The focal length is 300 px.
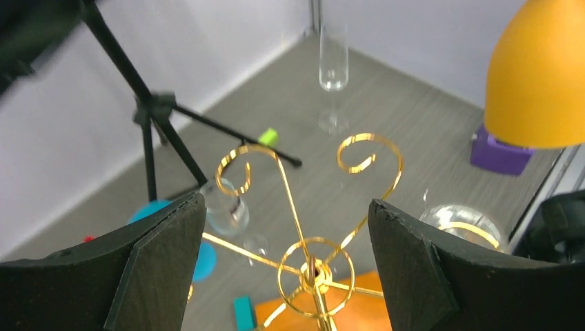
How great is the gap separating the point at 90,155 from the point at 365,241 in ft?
2.00

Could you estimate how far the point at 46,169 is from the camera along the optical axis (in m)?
0.60

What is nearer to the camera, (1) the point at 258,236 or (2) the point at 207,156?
(1) the point at 258,236

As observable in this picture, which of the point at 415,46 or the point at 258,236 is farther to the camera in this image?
the point at 415,46

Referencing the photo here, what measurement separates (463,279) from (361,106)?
70.2 cm

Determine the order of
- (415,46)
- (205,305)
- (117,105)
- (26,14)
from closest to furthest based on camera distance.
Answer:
(26,14) < (205,305) < (117,105) < (415,46)

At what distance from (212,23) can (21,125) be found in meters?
0.43

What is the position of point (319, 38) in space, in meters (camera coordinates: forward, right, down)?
(0.907, 0.083, -0.389)

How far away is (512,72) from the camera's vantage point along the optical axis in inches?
8.45

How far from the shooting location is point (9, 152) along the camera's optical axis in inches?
21.13

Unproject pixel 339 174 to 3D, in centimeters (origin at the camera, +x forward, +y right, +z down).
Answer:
(63.6, 10.1, 1.7)

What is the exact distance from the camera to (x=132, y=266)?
0.08 meters

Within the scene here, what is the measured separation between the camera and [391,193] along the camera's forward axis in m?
0.59

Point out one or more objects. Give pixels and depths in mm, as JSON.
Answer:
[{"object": "rack", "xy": [294, 212], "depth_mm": 593}]

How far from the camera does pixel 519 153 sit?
21.53 inches

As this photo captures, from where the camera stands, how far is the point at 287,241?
567 millimetres

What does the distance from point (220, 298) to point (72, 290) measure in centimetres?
51.5

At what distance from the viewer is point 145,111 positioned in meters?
0.41
